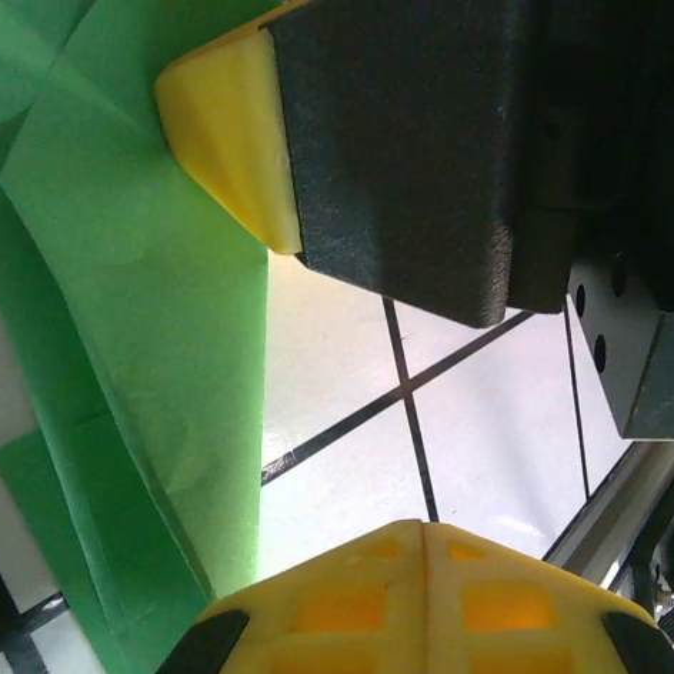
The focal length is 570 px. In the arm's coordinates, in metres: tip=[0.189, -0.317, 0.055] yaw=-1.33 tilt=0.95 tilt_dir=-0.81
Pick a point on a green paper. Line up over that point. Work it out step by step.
Green paper: pixel (159, 274)
Going straight down, the gripper lands at: (252, 496)
Gap right in the picture ≈ -0.020 m
Gap up in the picture ≈ 0.047 m
Picture right, in the arm's axes = (cos(yaw), sin(yaw)) = (cos(-1.33), sin(-1.33)) = (0.238, -0.971)
Picture up, in the arm's axes = (-sin(yaw), cos(yaw)) = (0.971, 0.238)
Move = gap right · picture right + gap up · picture up = -0.020 · (0.238, -0.971) + 0.047 · (0.971, 0.238) = (0.041, 0.031) m
Goal = tip + move = (0.189, -0.317) + (0.041, 0.031) = (0.230, -0.286) m
Distance to move = √(0.041² + 0.031²) = 0.051 m
Lined up to begin with (within 0.02 m)? 0.051 ≥ 0.02, so no
